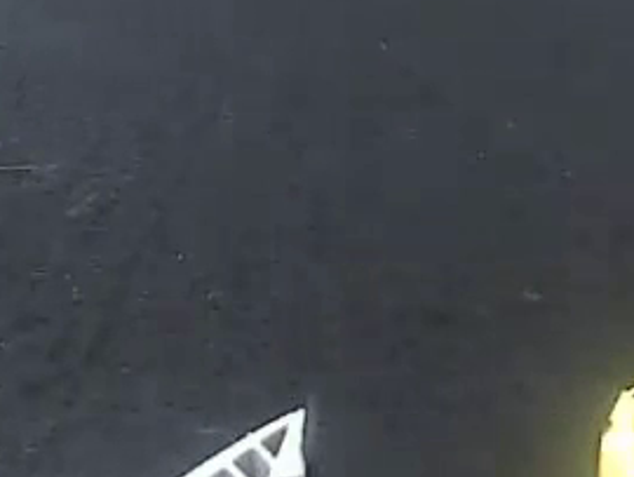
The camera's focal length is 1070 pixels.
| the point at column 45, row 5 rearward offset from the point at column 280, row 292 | 79 millimetres |
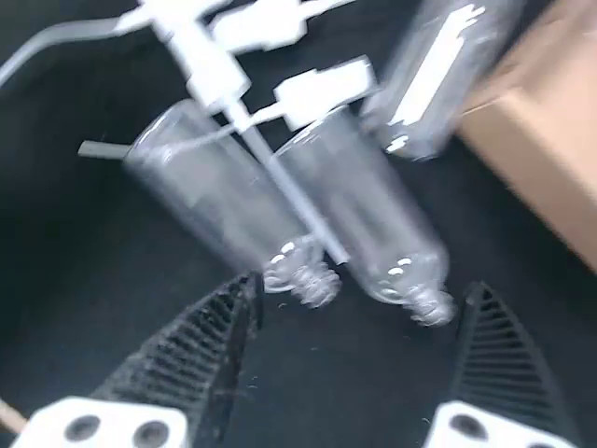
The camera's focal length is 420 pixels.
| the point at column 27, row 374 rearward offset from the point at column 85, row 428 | 145 millimetres |
